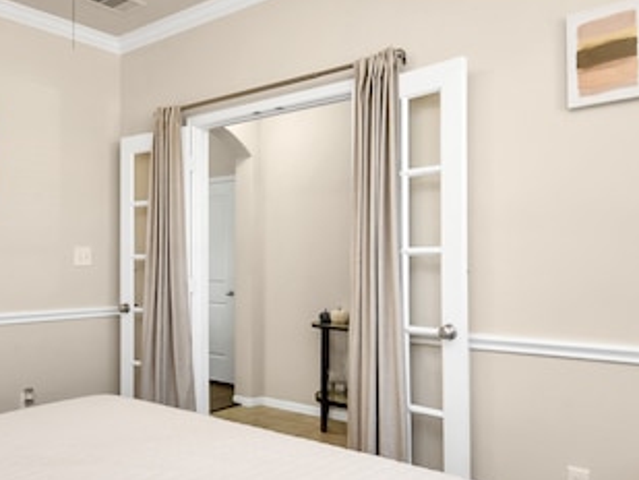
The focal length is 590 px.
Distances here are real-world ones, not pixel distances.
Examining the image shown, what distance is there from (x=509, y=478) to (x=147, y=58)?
319 cm

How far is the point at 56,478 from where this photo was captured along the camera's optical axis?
1535 millimetres

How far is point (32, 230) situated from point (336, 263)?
2.21m

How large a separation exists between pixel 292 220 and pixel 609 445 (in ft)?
10.1

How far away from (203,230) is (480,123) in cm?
178

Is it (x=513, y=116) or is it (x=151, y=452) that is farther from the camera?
(x=513, y=116)

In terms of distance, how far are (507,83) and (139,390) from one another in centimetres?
264

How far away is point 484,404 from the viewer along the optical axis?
2498 mm

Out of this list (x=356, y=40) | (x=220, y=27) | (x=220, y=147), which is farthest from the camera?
(x=220, y=147)

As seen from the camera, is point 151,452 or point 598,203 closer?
point 151,452

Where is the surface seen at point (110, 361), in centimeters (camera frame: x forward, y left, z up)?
(383, 140, -81)

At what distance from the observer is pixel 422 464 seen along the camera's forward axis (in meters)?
2.62

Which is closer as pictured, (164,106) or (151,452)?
(151,452)

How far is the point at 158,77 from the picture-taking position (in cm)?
378

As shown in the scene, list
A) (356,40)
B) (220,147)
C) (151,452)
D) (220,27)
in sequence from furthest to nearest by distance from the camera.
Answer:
(220,147), (220,27), (356,40), (151,452)

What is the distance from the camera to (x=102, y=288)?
383 cm

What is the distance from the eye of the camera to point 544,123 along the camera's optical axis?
7.96 feet

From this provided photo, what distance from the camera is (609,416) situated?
88.5 inches

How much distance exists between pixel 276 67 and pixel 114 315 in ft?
6.37

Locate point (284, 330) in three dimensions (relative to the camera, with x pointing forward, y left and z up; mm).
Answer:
(4865, 303, -749)

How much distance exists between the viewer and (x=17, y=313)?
3.34 meters

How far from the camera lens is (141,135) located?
3.76 meters

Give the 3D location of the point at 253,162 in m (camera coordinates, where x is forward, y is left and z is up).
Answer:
(5.08, 0.58, 0.65)
